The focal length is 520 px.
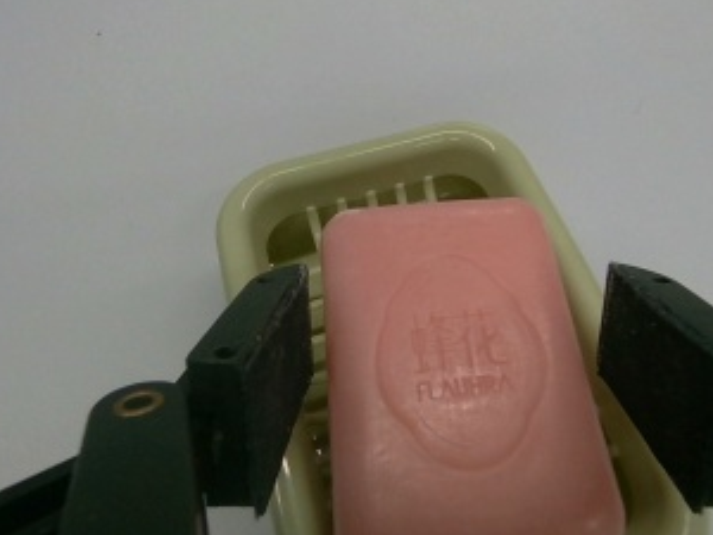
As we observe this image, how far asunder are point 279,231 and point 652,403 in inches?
3.96

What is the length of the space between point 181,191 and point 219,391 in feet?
0.409

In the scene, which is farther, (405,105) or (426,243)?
(405,105)

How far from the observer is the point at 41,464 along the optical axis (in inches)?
5.49

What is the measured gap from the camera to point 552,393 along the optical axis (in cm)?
7.0

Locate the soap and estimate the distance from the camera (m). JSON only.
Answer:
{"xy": [469, 379], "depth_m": 0.070}

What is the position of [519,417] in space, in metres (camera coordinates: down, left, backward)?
(0.020, -0.022, -0.068)

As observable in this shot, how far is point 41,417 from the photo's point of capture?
145 millimetres

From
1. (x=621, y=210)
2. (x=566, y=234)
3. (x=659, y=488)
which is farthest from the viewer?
(x=621, y=210)

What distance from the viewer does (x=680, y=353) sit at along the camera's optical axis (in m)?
0.068

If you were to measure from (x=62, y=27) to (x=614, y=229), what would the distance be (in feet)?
0.738

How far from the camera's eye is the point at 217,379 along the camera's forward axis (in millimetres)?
66

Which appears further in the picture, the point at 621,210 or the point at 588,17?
the point at 588,17

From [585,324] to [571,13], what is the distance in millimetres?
165

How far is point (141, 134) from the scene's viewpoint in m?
0.189

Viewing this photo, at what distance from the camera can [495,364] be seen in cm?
7.1

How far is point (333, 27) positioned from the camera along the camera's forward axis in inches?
8.26

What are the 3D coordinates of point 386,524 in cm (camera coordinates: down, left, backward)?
(3.3, -0.4, -6.6)
